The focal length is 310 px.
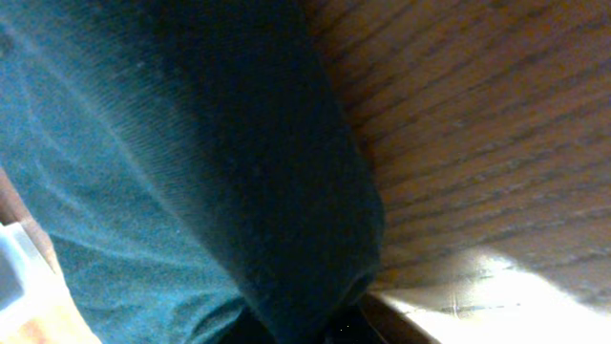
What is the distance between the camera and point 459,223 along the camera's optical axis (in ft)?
0.226

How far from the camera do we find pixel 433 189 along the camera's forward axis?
0.069 meters

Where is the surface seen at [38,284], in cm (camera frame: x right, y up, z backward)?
(-23.6, -10.1, -27.4)

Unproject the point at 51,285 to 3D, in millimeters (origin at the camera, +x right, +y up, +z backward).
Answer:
(-222, -101, -270)

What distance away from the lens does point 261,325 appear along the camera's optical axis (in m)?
0.068

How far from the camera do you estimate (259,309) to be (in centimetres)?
7.2

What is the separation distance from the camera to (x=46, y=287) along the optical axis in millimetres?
273

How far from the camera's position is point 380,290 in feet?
0.286

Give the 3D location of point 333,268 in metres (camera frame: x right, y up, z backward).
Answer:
(0.008, -0.024, -0.076)

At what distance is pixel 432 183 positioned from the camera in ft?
0.226

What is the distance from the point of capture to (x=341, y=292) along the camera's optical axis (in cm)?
7.6

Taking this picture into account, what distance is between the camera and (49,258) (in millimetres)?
260
